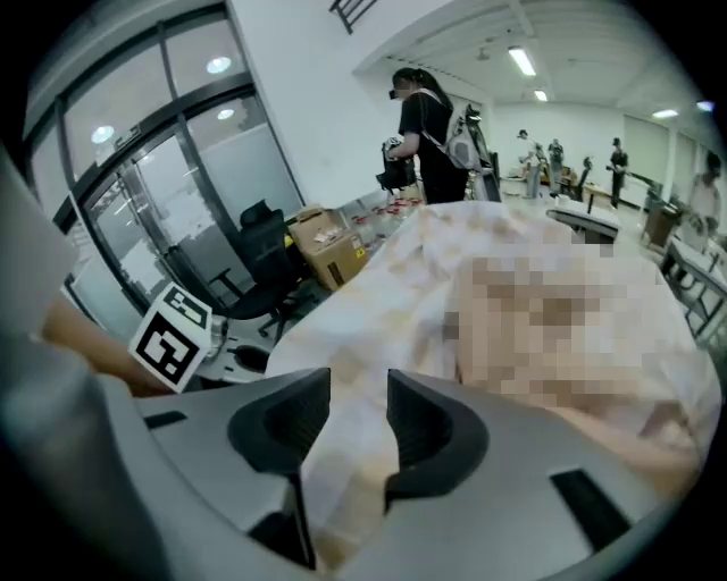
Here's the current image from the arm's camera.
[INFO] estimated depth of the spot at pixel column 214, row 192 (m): 1.45
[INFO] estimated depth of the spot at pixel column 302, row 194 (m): 1.97
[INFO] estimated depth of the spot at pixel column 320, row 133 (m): 1.58
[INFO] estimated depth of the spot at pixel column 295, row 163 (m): 1.62
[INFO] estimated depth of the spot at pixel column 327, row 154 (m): 1.75
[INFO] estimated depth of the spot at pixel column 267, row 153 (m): 1.63
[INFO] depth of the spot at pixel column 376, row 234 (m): 1.93
